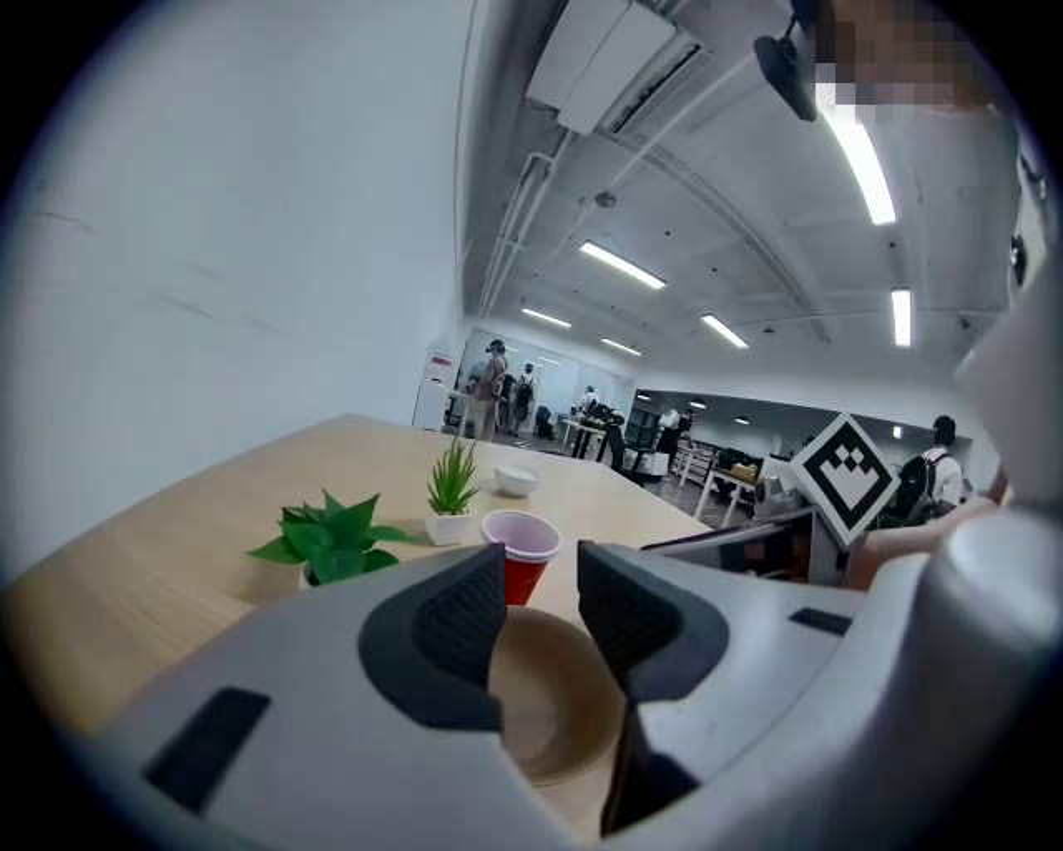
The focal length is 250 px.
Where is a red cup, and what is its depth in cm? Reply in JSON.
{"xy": [533, 542], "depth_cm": 24.4}
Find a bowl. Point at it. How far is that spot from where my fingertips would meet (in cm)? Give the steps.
Where the fingertips would meet: pixel (554, 539), depth ≈ 11.0 cm
Bowl: pixel (515, 479), depth ≈ 47.0 cm
Ahead = object depth − fingertip depth = 47.0 − 11.0 = 36.0 cm
Right of the fingertips ≈ -5.0 cm
Down from the fingertips ≈ 5.2 cm
Total distance = √(ahead² + right² + down²) = √(36.0² + (-5.0)² + 5.2²) = 36.7 cm
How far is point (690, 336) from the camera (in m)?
4.982
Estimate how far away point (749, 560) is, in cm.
12.3
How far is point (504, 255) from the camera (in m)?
3.273
